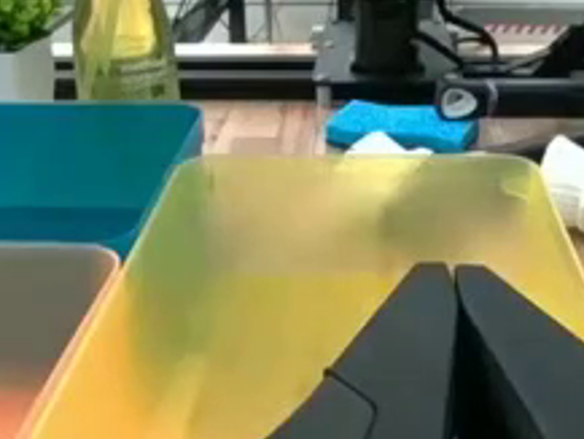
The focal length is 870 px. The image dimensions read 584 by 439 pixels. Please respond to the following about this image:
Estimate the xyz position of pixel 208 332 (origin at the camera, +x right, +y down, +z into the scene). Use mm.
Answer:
(-41, 57, 455)

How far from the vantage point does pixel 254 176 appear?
0.475 m

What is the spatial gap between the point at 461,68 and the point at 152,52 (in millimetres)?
304

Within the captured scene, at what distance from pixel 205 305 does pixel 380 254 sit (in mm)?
99

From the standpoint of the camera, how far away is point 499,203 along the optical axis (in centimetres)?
46.1

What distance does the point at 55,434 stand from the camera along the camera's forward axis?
0.288 meters

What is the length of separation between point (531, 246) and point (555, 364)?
14.53 inches

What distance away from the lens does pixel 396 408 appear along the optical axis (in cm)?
6.9

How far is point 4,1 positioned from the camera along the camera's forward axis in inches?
28.25

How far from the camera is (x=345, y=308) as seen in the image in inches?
18.45

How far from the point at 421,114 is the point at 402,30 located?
9.2 cm

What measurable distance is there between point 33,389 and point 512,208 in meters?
0.252

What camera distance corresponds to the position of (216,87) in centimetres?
83.0

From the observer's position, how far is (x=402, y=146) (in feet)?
2.130

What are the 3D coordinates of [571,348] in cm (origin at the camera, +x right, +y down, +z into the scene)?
(2.6, 1.2, 7.9)

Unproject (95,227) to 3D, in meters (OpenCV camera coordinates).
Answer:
(-0.110, 0.004, 0.513)

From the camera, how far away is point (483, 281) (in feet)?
0.321
